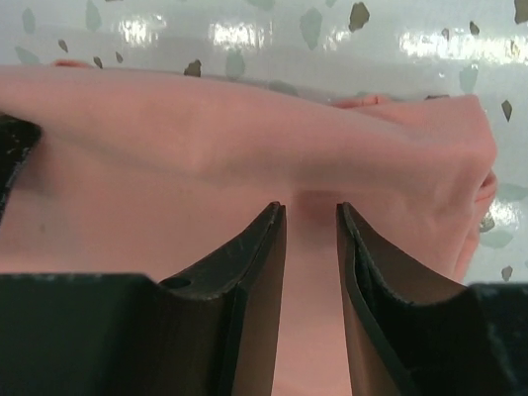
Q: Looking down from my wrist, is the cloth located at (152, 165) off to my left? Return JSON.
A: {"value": true}
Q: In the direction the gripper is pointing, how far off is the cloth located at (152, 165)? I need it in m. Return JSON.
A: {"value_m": 0.023}
